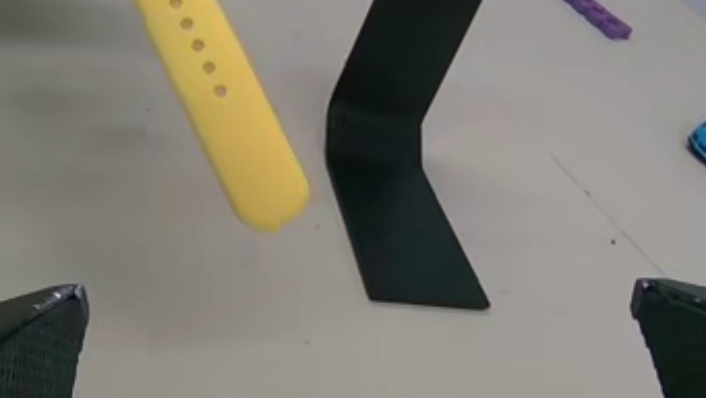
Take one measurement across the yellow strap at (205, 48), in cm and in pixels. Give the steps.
True size ~ 2.0 cm
Opposite edges: (166, 68), (234, 34)
Size in pixels = sqrt((234 - 166)**2 + (68 - 34)**2) = 76 px
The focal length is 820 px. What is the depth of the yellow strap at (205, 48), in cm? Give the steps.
Depth = focal length * true size / size in pixels = 820 * 2.0 / 76 = 21.6 cm
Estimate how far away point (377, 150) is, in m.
0.391
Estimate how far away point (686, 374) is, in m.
0.092
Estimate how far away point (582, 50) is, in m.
0.618
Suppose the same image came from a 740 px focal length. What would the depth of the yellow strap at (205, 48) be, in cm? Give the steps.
Depth = focal length * true size / size in pixels = 740 * 2.0 / 76 = 19.5 cm
